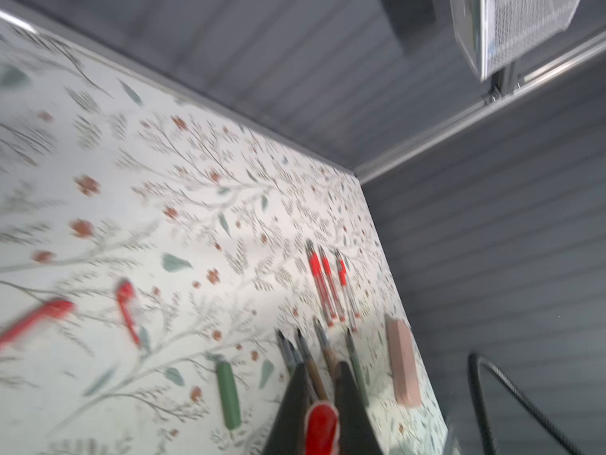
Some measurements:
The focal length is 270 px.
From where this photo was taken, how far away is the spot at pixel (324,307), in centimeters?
46.3 cm
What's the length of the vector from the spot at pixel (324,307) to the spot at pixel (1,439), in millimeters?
363 mm
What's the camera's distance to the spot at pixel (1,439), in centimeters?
17.0 cm
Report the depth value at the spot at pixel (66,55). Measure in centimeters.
27.7 cm
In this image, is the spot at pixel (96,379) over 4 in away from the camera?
Yes
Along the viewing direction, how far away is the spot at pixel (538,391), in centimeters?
63.4 cm
